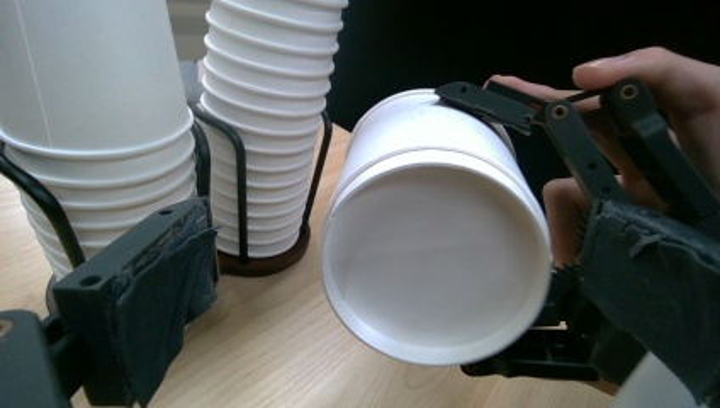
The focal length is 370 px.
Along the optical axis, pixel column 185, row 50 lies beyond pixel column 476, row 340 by 149.3 centimetres.
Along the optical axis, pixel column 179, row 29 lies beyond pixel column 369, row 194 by 144.4 centimetres.
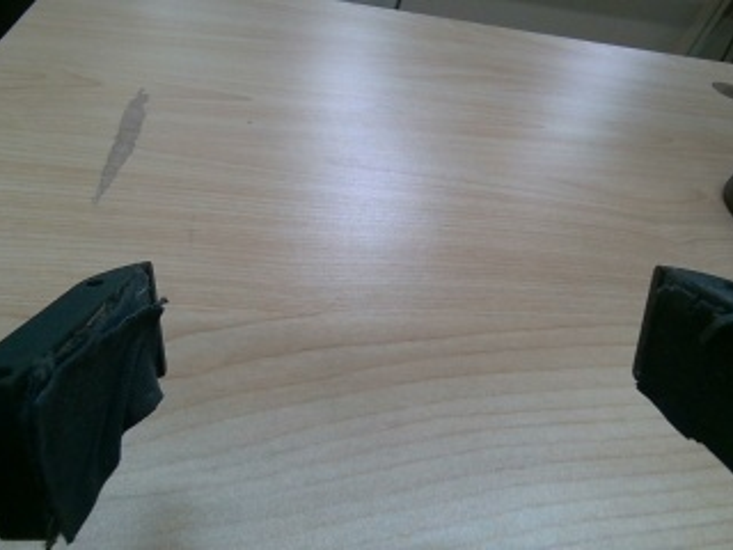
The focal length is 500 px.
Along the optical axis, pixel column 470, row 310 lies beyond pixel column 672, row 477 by 3.2 centimetres.
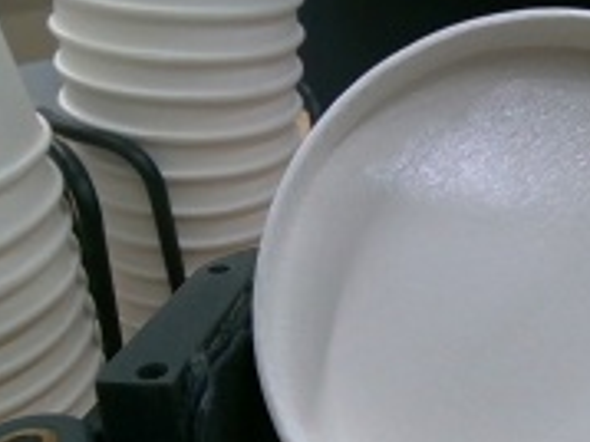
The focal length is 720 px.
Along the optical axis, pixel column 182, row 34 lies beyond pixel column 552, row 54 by 16.7 centimetres.
